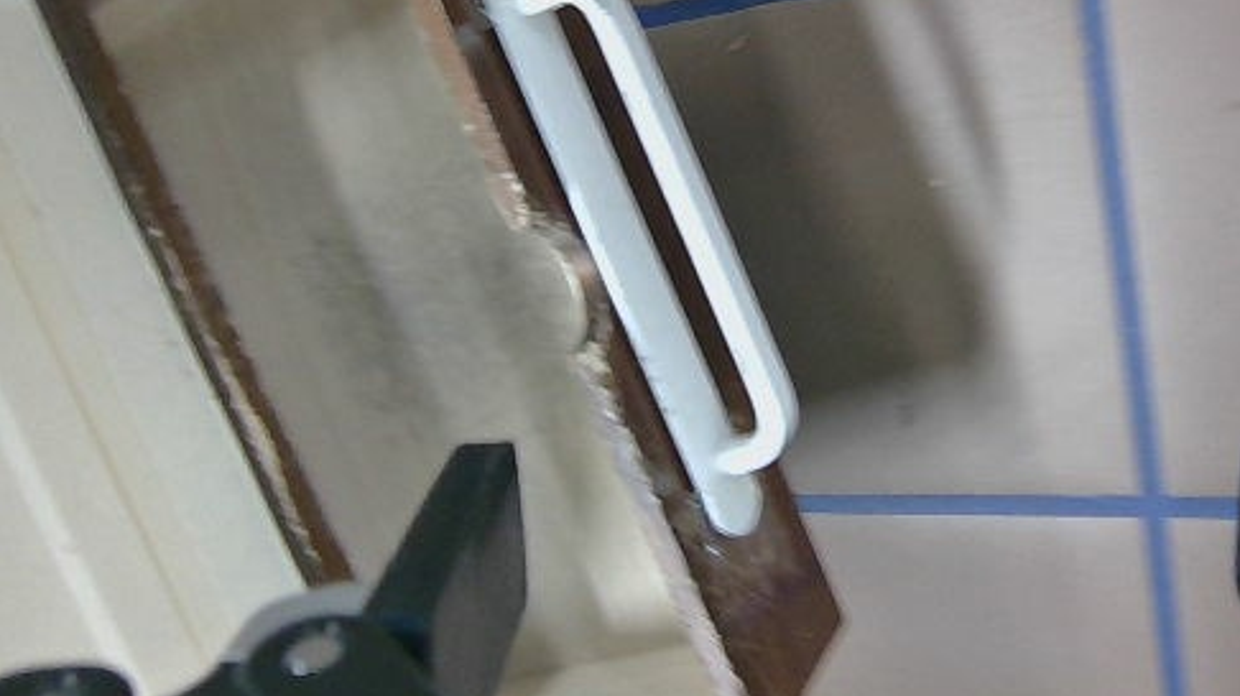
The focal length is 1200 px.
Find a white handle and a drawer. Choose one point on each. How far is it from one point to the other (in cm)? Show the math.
White handle: at (519, 1), depth: about 35.3 cm
Drawer: at (307, 116), depth: about 43.9 cm
Offset across the image: about 10.2 cm
Depth offset = 43.9 - 35.3 = 8.6 cm
Distance = sqrt(offset across the image^2 + depth offset^2) = sqrt(10.2^2 + 8.6^2) = 13.3 cm
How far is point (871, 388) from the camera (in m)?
0.526
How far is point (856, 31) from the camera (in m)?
0.488
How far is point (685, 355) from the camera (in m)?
0.359
